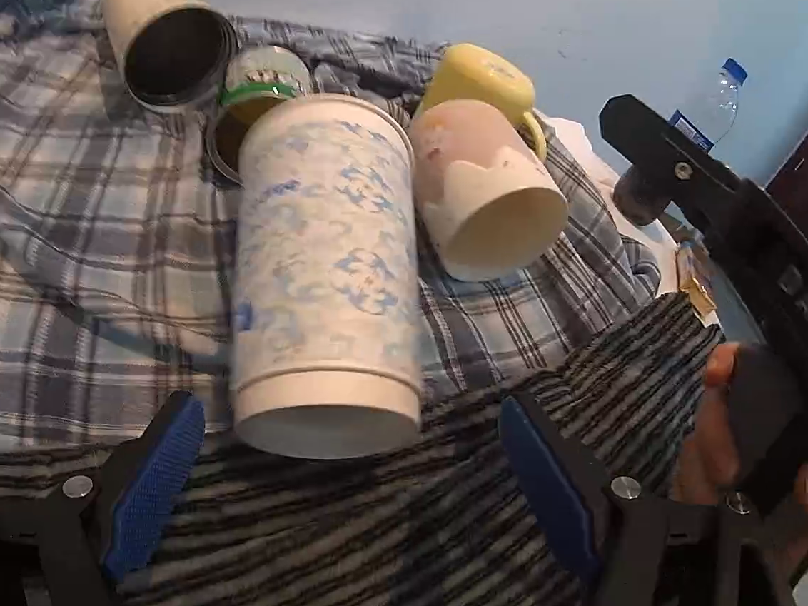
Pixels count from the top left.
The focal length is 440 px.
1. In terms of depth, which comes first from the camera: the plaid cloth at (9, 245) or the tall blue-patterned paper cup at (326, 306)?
The tall blue-patterned paper cup
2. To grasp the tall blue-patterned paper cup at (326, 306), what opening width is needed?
~6.1 centimetres
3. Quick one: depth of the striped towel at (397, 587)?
~12.1 centimetres
